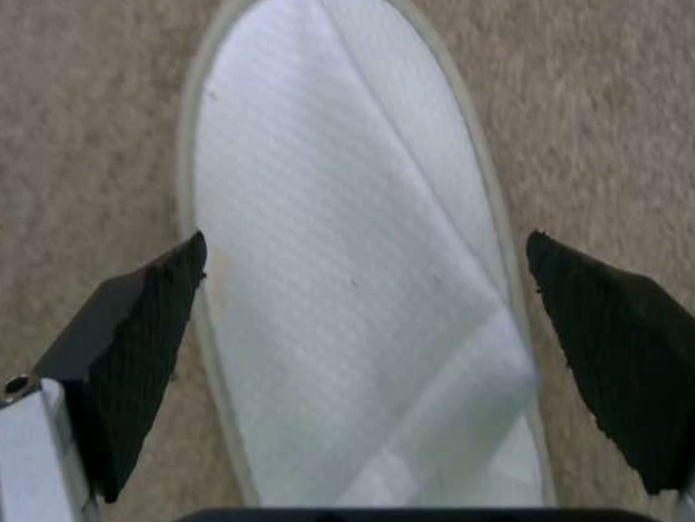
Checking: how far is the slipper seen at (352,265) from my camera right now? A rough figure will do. Approx. 14 centimeters.
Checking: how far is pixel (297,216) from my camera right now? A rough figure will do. Approx. 14 centimeters.
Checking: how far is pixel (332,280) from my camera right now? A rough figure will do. Approx. 14 centimeters.
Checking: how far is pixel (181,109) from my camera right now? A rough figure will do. Approx. 16 centimeters.
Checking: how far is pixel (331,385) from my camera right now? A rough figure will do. Approx. 14 centimeters.
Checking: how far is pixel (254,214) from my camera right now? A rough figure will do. Approx. 15 centimeters.
